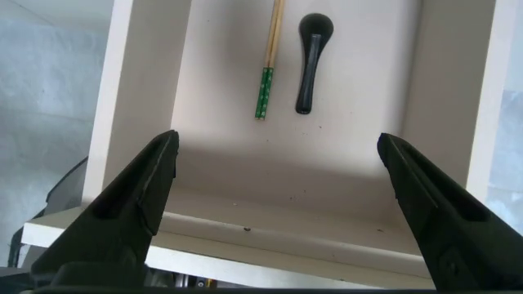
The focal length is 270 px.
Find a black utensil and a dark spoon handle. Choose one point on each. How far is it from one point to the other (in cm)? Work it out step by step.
Black utensil: at (316, 27), depth ~ 34.6 cm
Dark spoon handle: at (304, 103), depth ~ 35.4 cm
Offset across the image ~ 9.9 cm
Depth offset = 35.4 - 34.6 = 0.8 cm
Distance = sqrt(offset across the image**2 + depth offset**2) = sqrt(9.9**2 + 0.8**2) = 9.9 cm
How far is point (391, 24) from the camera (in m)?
0.348
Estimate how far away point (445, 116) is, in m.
0.249
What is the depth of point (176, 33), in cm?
34.9
